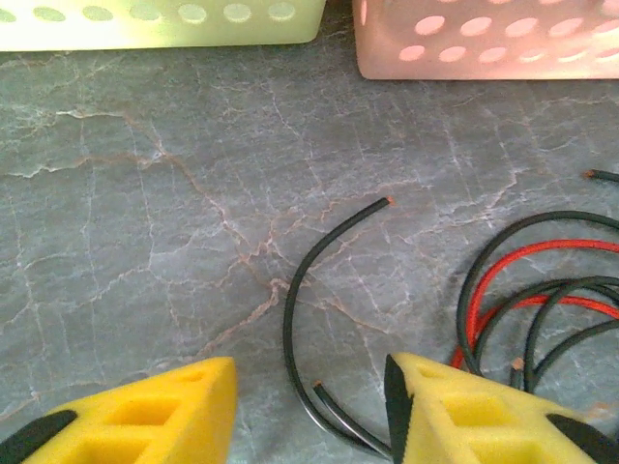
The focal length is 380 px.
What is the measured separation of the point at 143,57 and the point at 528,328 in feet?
0.596

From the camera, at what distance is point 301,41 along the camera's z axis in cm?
14.5

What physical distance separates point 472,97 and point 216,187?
110mm

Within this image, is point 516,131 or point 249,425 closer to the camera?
point 249,425

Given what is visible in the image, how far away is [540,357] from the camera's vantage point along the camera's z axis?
0.144 meters

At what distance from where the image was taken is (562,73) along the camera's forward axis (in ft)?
0.492

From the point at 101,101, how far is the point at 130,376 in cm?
10.2

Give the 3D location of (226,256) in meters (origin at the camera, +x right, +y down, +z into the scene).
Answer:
(-0.028, 0.009, 0.139)

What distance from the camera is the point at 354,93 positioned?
15.2 cm

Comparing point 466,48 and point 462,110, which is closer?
point 466,48

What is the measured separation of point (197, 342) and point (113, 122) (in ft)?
0.287

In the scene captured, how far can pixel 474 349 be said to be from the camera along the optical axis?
13.5 cm

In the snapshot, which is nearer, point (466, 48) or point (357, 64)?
point (466, 48)

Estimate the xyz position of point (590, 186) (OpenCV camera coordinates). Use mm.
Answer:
(118, -19, 156)

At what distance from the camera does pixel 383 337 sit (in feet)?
0.460

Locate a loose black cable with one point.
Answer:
(289, 309)

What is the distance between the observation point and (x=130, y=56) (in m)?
0.146

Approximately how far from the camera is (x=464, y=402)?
7.1 centimetres
